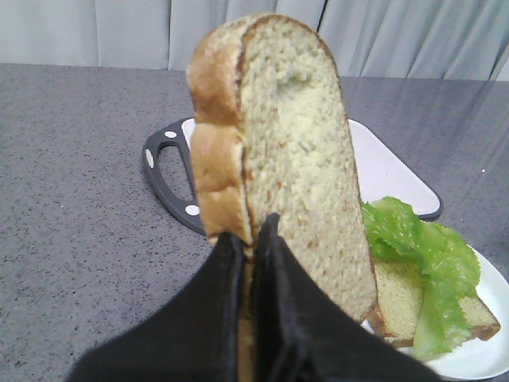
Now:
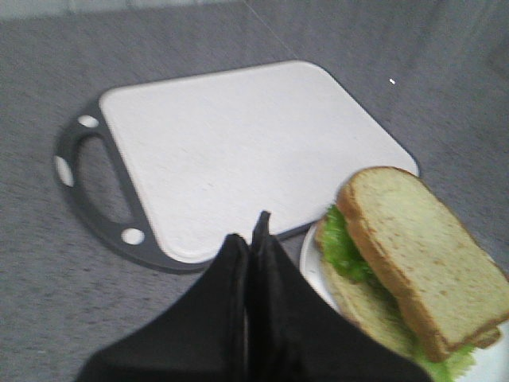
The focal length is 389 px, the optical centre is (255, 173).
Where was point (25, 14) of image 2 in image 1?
[131, 64]
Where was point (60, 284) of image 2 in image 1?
[132, 233]
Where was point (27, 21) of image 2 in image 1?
[132, 68]
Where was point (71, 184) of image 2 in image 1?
[152, 167]
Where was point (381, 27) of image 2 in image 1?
[419, 104]
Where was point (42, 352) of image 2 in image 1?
[111, 273]
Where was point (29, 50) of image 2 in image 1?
[131, 86]
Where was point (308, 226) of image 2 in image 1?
hidden
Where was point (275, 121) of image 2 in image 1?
hidden
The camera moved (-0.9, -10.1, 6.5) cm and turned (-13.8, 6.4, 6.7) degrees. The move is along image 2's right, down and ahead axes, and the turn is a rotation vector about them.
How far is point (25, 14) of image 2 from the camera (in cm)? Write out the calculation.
Match in image 1: (131, 64)
Lens distortion: small
Corrected for the turn = (131, 64) rotated by (13.8, -6.4, -6.7) degrees = (45, -34)
Disparity in y = -34 − 14 = -48 px
Pixels from centre = -34 − 173 = -207 px
Depth = (focal length × move down − pixels from centre × move ahead) ÷ disparity = (389 × (-10.1) − (-207) × 6.5) ÷ (-48) = (-3928.9 − (-1345.5)) ÷ (-48) = -2583.4 ÷ (-48) = 53.8 cm
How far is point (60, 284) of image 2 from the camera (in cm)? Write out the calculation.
Match in image 1: (132, 233)
Lens distortion: small
Corrected for the turn = (132, 233) rotated by (13.8, -6.4, -6.7) degrees = (87, 156)
Disparity in y = 156 − 284 = -128 px
Pixels from centre = 156 − 173 = -17 px
Depth = (focal length × move down − pixels from centre × move ahead) ÷ disparity = (389 × (-10.1) − (-17) × 6.5) ÷ (-128) = (-3928.9 − (-110.5)) ÷ (-128) = -3818.4 ÷ (-128) = 29.8 cm
